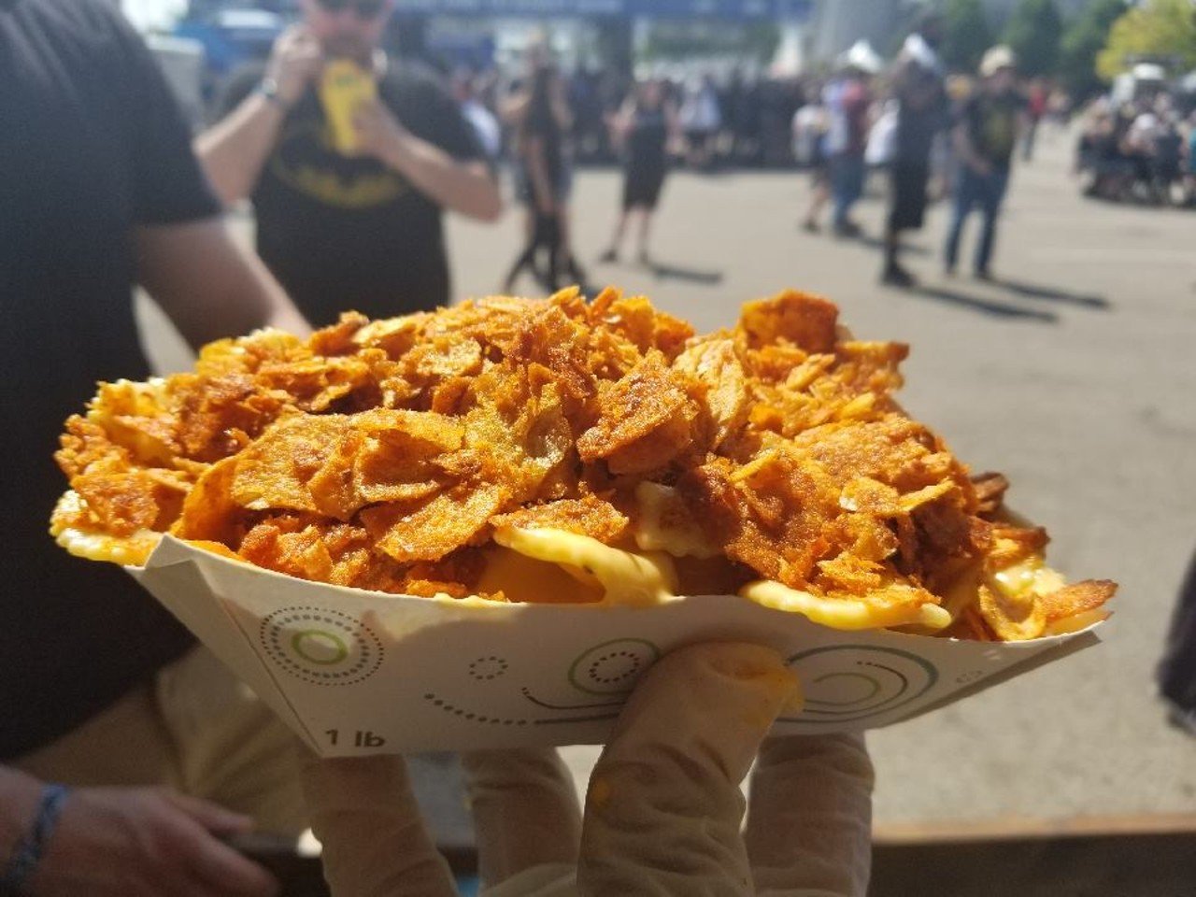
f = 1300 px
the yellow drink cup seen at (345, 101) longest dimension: 0.15 m
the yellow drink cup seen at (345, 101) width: 0.09 m
